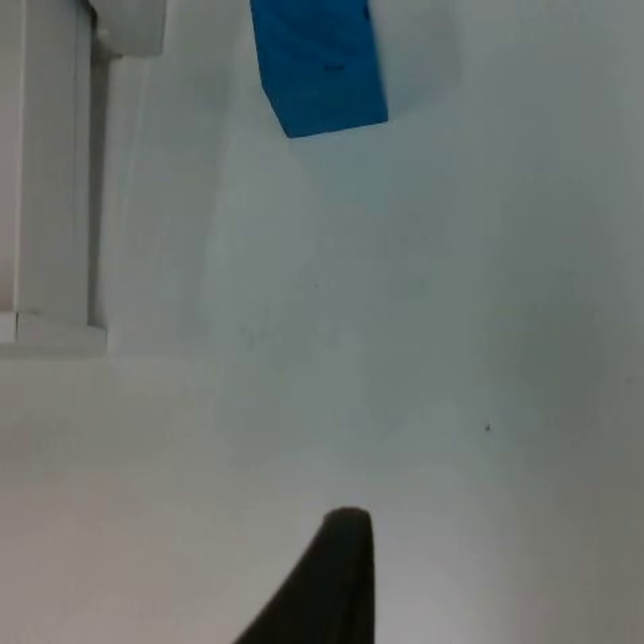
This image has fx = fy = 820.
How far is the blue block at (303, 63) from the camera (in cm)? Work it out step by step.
True span ≈ 4.9 cm
Edges: (261, 71), (376, 50)
Apparent span = √((376 - 261)² + (71 - 50)²) = 117 px
Distance from the camera = focal length · true span / apparent span = 820 · 4.9 / 117 = 34.3 cm
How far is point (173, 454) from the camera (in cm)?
36.1
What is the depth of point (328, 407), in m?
0.360
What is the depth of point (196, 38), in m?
0.405
